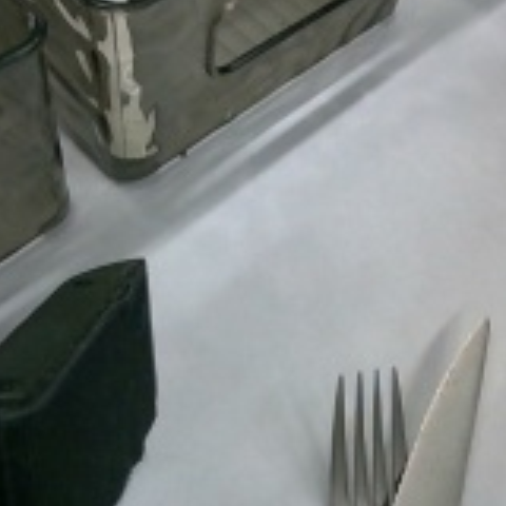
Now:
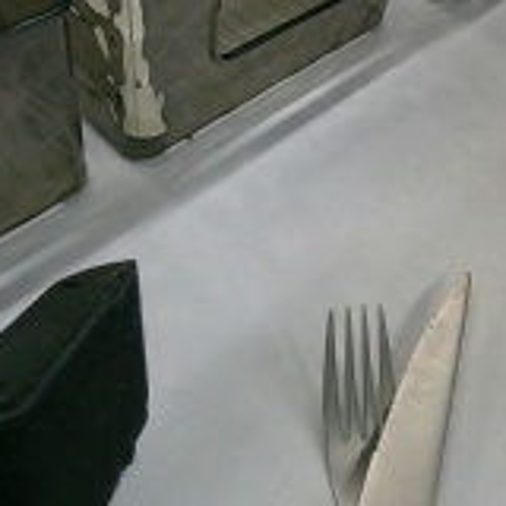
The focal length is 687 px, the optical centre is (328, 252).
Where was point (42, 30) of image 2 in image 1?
[13, 69]
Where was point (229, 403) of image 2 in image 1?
[228, 468]
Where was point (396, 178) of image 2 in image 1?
[409, 200]
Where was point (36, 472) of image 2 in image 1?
on the gripper
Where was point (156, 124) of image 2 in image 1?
[146, 147]
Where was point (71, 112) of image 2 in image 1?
[49, 140]
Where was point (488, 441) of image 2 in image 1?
[503, 505]
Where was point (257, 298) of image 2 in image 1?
[258, 345]
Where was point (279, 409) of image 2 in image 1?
[283, 474]
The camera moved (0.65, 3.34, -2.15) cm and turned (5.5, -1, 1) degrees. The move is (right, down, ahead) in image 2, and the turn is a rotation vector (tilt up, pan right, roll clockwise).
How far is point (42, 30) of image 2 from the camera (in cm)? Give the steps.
In image 1: (13, 69)
Lens distortion: small
Without the rotation = (13, 69) rotated by (-5.5, 1, -1) degrees = (31, 144)
Parallax in y = 144 − 30 = 114 px
Pixels from centre = 144 − 252 = -108 px
Depth = (focal length × move down − pixels from centre × move ahead) ÷ parallax = (687 × 3.34 − (-108) × (-2.15)) ÷ 114 = (2294.58 − 232.2) ÷ 114 = 2062.38 ÷ 114 = 18.1 cm
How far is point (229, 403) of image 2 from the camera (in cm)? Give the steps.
In image 1: (228, 468)
Lens distortion: small
Without the rotation = (228, 468) rotated by (-5.5, 1, -1) degrees = (241, 544)
Parallax in y = 544 − 403 = 141 px
Pixels from centre = 544 − 252 = 292 px
Depth = (focal length × move down − pixels from centre × move ahead) ÷ parallax = (687 × 3.34 − 292 × (-2.15)) ÷ 141 = (2294.58 − (-627.8)) ÷ 141 = 2922.38 ÷ 141 = 20.7 cm
